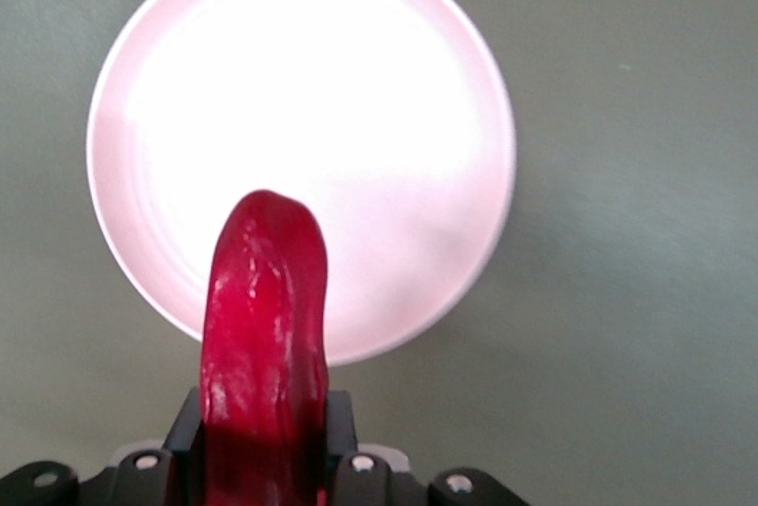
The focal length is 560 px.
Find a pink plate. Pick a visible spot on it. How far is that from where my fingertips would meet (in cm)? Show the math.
Where the fingertips would meet: at (268, 442), depth ≈ 16.4 cm
Pink plate: at (300, 66), depth ≈ 26.5 cm
Ahead = object depth − fingertip depth = 26.5 − 16.4 = 10.1 cm
Right of the fingertips ≈ 0.9 cm
Down from the fingertips ≈ -14.1 cm
Straight-line distance = √(ahead² + right² + down²) = √(10.1² + 0.9² + (-14.1)²) = 17.4 cm
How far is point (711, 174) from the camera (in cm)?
27.8
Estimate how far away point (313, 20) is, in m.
0.260
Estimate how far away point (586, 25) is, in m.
0.268
